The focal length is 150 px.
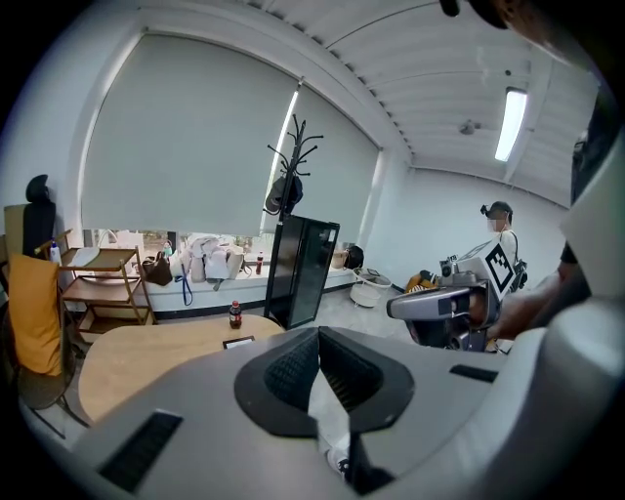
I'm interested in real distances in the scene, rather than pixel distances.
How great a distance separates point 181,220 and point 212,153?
0.62 m

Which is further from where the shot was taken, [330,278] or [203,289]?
[330,278]

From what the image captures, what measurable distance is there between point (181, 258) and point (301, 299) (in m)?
1.10

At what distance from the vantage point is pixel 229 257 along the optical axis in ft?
3.89

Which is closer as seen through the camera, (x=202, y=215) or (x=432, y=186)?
(x=202, y=215)

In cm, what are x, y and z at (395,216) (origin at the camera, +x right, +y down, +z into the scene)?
(175.7, -76.8, 294.2)

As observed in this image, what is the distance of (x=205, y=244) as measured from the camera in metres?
1.06

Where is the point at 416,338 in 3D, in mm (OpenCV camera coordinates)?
(149, 129, 174)

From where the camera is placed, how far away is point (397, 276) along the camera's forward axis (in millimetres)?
2924

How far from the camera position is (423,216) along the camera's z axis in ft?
8.47

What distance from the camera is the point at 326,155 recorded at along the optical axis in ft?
5.25

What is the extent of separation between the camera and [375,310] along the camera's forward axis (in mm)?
2015

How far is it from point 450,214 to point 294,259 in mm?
3072

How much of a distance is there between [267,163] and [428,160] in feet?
10.43

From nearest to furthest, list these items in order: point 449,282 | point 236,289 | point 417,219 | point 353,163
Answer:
point 449,282, point 236,289, point 353,163, point 417,219

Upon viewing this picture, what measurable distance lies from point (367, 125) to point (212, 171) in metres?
2.15

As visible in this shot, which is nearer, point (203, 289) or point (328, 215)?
point (203, 289)

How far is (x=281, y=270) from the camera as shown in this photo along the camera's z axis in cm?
123.7

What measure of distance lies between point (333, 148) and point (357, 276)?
5.617 ft

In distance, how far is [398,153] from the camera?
2.29 metres

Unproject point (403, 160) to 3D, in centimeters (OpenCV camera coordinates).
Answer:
(180.6, -186.3, 247.1)

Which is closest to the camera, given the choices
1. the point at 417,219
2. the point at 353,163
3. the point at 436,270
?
the point at 353,163

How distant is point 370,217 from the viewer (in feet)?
8.00
